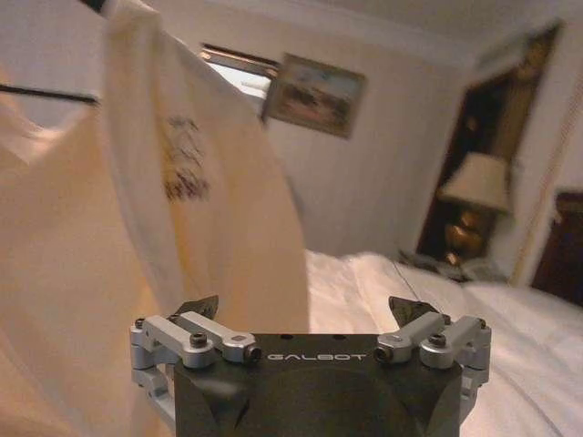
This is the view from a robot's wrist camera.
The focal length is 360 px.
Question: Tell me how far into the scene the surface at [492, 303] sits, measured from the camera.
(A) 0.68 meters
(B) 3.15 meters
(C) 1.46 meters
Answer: (C) 1.46 meters

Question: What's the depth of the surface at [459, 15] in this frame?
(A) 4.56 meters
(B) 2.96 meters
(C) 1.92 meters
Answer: (B) 2.96 meters

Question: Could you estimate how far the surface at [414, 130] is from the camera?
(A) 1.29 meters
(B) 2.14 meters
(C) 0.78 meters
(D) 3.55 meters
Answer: (D) 3.55 meters

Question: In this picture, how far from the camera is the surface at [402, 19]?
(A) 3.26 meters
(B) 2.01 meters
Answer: (A) 3.26 meters

